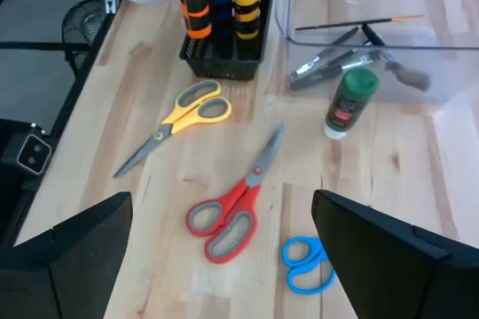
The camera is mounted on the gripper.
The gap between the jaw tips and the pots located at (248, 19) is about 38.2 cm.
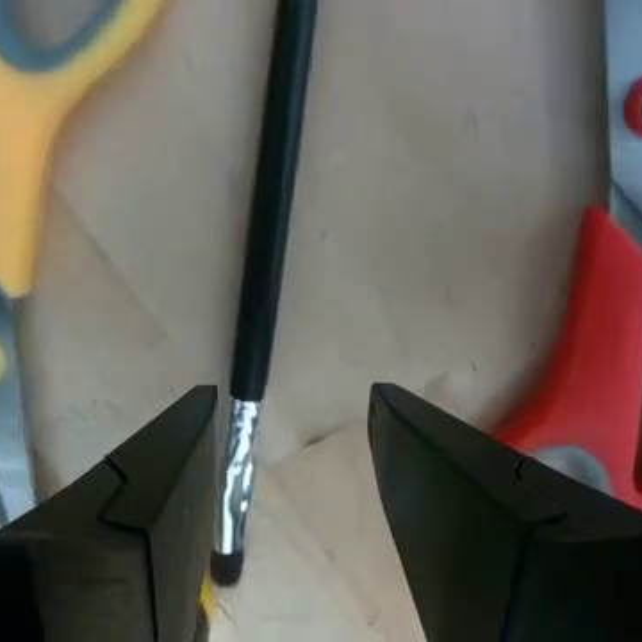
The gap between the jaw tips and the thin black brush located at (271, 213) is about 3.9 cm.
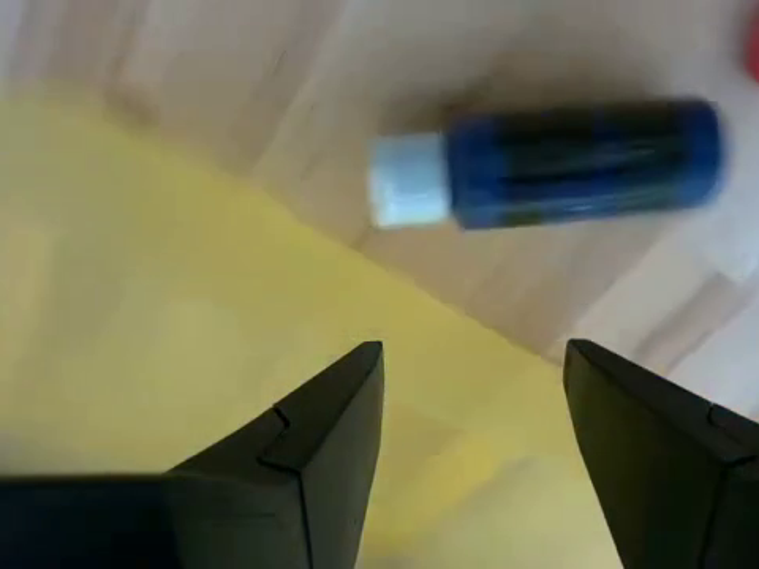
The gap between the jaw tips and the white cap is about 6.1 cm.
